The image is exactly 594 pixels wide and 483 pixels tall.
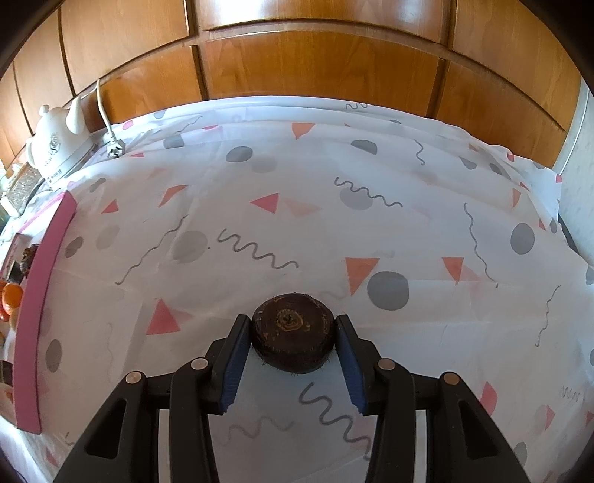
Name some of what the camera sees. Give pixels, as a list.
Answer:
- dark brown round water chestnut (291, 340)

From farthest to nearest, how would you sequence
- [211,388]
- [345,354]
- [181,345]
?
1. [181,345]
2. [345,354]
3. [211,388]

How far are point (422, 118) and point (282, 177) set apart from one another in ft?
0.88

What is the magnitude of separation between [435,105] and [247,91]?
0.31 m

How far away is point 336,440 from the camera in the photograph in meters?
0.09

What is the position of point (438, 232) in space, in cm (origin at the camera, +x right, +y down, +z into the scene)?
(13.0, -2.4, 17.1)

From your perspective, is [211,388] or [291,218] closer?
[211,388]

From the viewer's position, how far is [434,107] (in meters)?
0.26

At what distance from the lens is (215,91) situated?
29.6cm

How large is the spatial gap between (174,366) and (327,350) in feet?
0.29

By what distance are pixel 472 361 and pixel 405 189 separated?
0.16 meters

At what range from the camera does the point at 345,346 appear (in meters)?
0.09

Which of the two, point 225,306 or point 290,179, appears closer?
point 225,306

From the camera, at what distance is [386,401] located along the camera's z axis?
57 mm

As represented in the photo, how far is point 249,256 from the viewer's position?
0.525 feet

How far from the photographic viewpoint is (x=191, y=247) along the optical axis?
0.541 ft

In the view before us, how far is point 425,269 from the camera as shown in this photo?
0.15m

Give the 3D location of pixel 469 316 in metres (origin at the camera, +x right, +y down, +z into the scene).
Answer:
(0.128, 0.041, 0.125)
